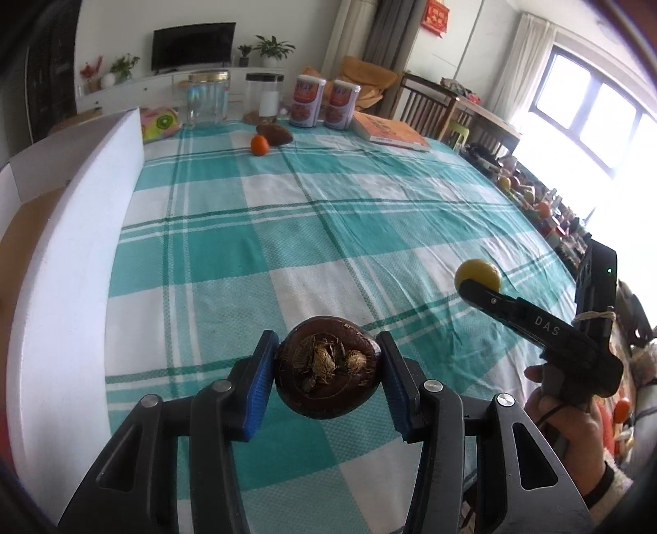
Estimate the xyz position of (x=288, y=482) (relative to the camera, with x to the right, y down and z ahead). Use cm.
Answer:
(-2.5, 14.0, 12.5)

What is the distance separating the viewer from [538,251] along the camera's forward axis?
42.3 centimetres

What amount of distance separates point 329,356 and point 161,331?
0.498ft

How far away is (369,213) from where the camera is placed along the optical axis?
0.332m

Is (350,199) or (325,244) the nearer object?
(325,244)

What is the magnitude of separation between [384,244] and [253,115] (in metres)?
0.411

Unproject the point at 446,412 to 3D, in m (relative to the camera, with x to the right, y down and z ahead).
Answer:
(0.036, 0.042, 0.061)

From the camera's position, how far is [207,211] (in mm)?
267

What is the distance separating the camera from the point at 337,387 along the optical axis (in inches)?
3.69

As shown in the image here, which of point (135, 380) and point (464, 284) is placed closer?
point (135, 380)

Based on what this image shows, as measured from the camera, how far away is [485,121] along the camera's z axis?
2.348 meters

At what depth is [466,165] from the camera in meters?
0.640

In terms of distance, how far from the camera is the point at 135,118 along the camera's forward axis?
9.27 inches

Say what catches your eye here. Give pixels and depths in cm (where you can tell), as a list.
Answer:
- checked tablecloth (311, 229): 28.3 cm
- white board (78, 254)
- glass jar (207, 98)
- black lid (265, 77): 39.7 cm
- orange book (390, 131): 55.4 cm
- fruit-print cushion (159, 123): 34.7 cm

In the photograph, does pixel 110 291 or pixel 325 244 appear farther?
pixel 325 244

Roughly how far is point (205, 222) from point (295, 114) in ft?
1.228

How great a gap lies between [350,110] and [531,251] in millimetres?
515

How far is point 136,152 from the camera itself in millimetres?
265
